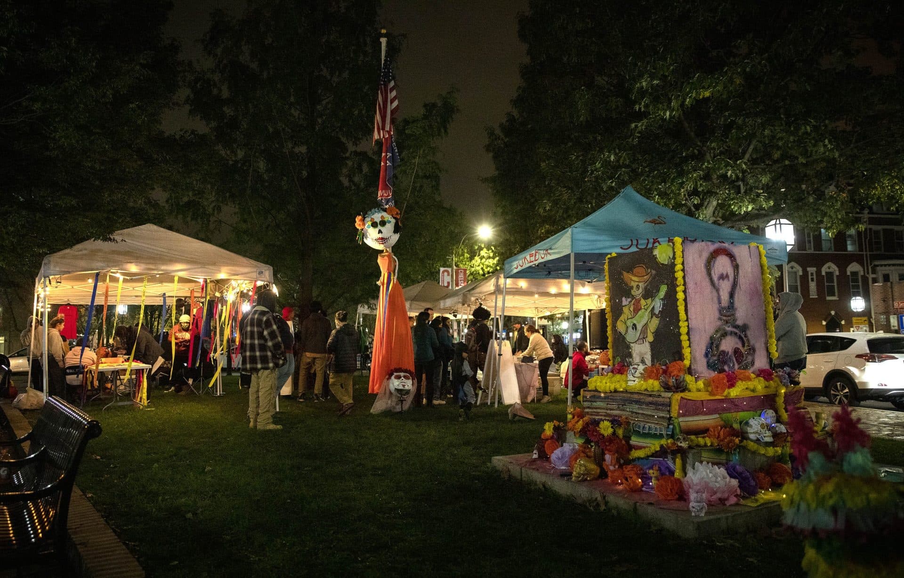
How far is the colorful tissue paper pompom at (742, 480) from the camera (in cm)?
507.4
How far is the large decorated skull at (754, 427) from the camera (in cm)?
543.4
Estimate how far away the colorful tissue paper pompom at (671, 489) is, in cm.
499.6
